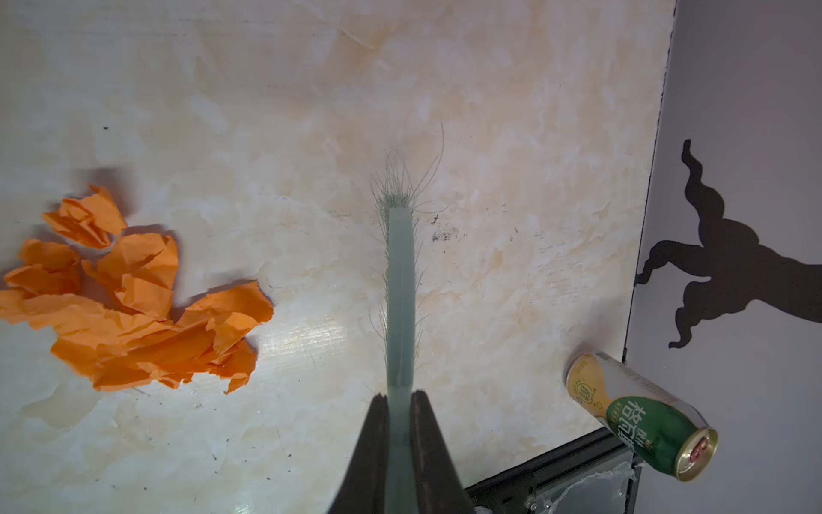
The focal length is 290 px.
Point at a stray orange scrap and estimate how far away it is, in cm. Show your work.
Pixel: (129, 348)
Endpoints: (134, 386), (138, 234)
Span in the image = √((138 - 134)² + (386 - 234)²) = 152 px
True span ≈ 9.8 cm
Distance = focal length × true span / span in the image = 290 × 9.8 / 152 = 18.7 cm
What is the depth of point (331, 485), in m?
0.28
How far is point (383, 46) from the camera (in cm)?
21.1
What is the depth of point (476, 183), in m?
0.26
